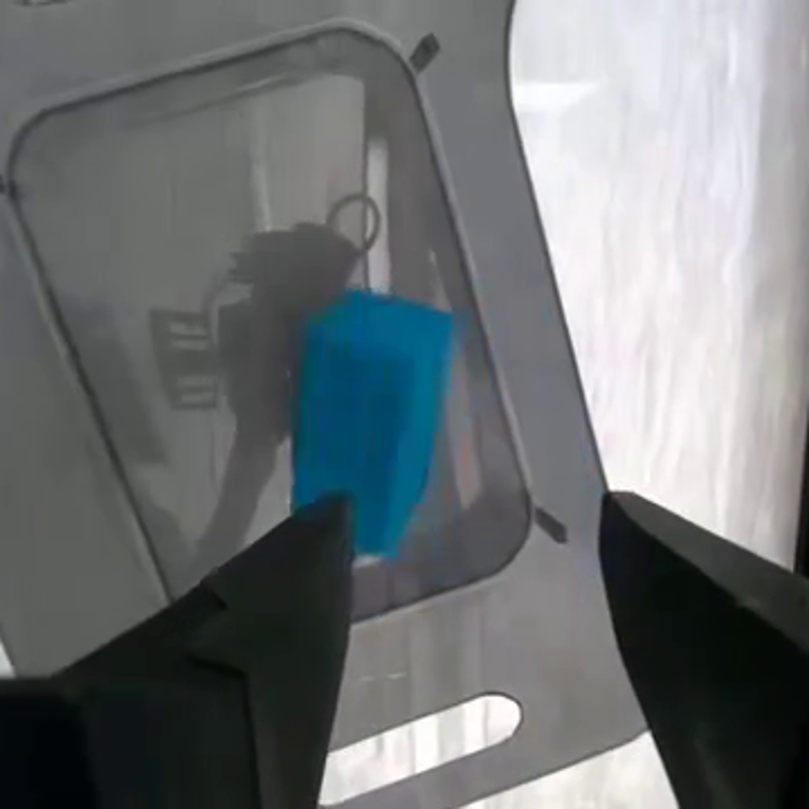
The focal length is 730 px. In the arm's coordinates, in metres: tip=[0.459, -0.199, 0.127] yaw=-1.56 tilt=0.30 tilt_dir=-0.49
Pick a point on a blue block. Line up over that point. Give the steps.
Blue block: pixel (362, 416)
Where the gripper would land: (384, 437)
Offset right in the image ≈ -0.006 m
Offset up in the image ≈ 0.005 m
Image right, in the arm's axes = (cos(yaw), sin(yaw)) = (cos(-1.56), sin(-1.56)) = (0.011, -1.000)
Image up, in the arm's axes = (-sin(yaw), cos(yaw)) = (1.000, 0.011)
Move = offset right · image right + offset up · image up = -0.006 · (0.011, -1.000) + 0.005 · (1.000, 0.011) = (0.005, 0.006) m
Goal = tip + move = (0.459, -0.199) + (0.005, 0.006) = (0.464, -0.193) m
Length of the move = √(0.005² + 0.006²) = 0.008 m
Lined up before the move (within 0.02 m)? 0.008 < 0.02, so yes
